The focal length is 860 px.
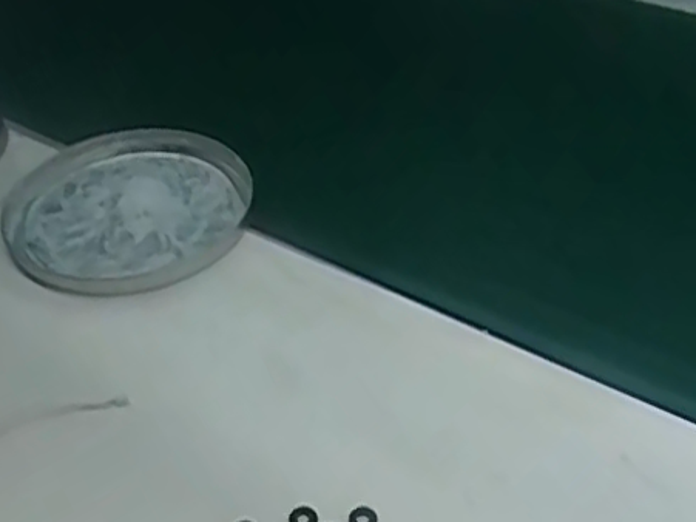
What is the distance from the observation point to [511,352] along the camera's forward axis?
0.39 metres

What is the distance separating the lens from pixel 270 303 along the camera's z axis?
407 mm

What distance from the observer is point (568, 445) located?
0.35m

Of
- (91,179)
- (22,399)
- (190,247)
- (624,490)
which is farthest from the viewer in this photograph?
(91,179)

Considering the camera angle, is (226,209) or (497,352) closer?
(497,352)

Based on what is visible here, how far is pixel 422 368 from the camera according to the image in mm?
384

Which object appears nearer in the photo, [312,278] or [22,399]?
[22,399]

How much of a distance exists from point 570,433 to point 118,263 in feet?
0.77

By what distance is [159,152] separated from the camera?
514 mm

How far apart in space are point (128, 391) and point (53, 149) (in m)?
0.20

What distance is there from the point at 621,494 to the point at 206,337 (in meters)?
0.19

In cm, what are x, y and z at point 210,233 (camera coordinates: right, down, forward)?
(-7.3, -1.4, 45.7)

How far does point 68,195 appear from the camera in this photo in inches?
19.02

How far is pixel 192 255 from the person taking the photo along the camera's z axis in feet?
1.46

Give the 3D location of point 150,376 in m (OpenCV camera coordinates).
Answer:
(-0.087, 0.050, 0.379)

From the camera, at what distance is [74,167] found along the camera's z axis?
0.50 m

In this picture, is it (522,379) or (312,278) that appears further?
(312,278)

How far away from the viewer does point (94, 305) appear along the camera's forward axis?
1.358 feet

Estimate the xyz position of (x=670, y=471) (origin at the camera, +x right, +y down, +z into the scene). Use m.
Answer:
(0.126, 0.082, 0.338)

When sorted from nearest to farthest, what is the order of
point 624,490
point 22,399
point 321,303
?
1. point 624,490
2. point 22,399
3. point 321,303

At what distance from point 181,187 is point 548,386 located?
0.24 m

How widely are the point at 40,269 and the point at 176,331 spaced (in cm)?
8.3

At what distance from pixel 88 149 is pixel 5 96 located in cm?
5.8
